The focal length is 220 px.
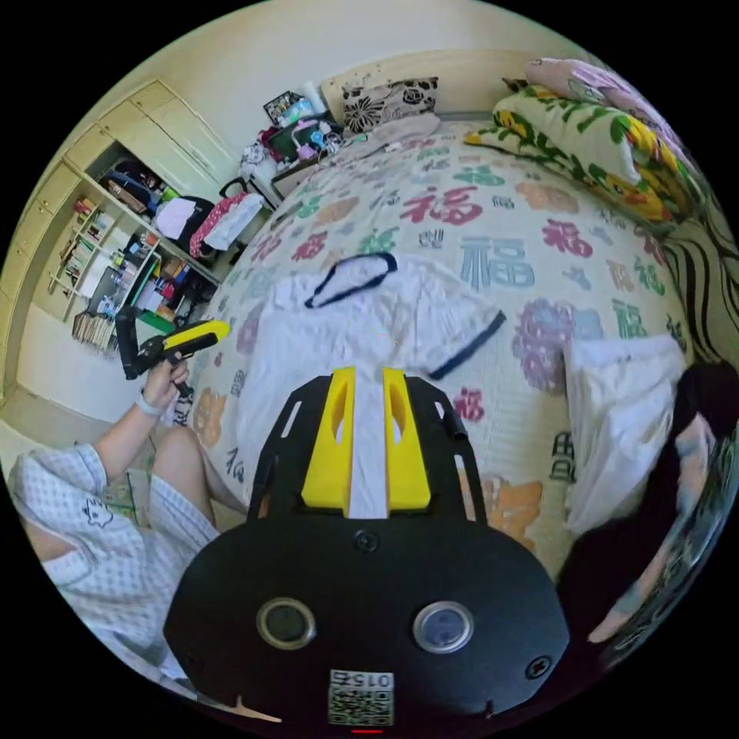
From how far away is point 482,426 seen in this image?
0.870ft

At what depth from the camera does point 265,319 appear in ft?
1.773

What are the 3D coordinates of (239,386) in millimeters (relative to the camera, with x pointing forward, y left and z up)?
(505, 331, -32)

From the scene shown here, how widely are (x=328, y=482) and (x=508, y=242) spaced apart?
50.7cm

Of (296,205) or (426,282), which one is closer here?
(426,282)

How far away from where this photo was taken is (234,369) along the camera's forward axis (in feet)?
1.761

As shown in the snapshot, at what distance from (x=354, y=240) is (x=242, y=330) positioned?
41.2cm

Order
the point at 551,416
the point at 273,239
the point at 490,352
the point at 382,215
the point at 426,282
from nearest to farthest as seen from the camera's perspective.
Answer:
1. the point at 551,416
2. the point at 490,352
3. the point at 426,282
4. the point at 382,215
5. the point at 273,239

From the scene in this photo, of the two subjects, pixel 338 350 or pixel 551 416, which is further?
pixel 338 350

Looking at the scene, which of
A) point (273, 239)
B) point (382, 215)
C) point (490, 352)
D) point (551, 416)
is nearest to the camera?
point (551, 416)

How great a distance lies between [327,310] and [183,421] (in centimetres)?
62.7

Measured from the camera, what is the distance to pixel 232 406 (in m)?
0.488

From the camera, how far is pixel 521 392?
0.841 ft

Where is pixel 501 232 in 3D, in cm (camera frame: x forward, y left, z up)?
(35.1, -28.8, 30.2)

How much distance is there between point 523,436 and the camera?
9.35 inches

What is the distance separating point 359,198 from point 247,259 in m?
0.548

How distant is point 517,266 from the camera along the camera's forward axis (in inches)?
12.39

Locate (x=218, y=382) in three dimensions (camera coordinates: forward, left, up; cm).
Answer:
(55.6, 44.2, -2.5)

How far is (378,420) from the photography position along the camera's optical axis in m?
0.328

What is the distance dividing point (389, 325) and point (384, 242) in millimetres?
240

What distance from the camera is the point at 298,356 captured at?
17.34 inches

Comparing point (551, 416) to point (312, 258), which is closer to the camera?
point (551, 416)

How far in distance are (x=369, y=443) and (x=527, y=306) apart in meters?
0.338
